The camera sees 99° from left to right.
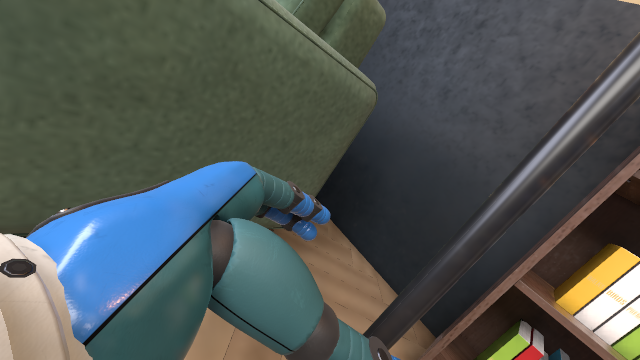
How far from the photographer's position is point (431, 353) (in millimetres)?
733

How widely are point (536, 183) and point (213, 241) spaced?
187 millimetres

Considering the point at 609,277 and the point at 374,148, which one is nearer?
the point at 609,277

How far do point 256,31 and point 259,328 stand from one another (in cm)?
40.8

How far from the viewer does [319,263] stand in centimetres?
99.5

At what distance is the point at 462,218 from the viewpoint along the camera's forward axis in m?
0.998

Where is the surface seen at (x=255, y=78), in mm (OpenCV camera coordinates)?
(-102, -160, 433)

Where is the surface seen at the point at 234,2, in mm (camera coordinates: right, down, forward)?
(-111, -231, 357)

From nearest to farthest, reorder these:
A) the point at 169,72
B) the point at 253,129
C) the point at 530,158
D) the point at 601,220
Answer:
the point at 530,158 → the point at 169,72 → the point at 253,129 → the point at 601,220

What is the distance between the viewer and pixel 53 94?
0.990 ft

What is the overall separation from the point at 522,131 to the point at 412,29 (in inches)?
25.14

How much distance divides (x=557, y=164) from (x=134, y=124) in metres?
0.447

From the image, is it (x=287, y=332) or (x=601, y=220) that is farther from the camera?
(x=601, y=220)

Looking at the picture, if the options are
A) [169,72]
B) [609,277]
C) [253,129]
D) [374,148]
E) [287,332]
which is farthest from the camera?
[374,148]

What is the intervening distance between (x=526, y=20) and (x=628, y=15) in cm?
24.7

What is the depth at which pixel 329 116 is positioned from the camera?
1.922ft

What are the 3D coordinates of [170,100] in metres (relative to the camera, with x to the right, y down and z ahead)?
(-0.205, -0.109, 0.377)

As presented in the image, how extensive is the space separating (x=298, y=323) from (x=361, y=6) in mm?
682

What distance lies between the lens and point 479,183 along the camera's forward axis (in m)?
0.977

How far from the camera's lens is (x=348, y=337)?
0.101 m

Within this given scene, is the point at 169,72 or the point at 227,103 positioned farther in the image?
the point at 227,103

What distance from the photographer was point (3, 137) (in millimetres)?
299

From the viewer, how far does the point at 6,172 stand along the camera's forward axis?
0.320 metres
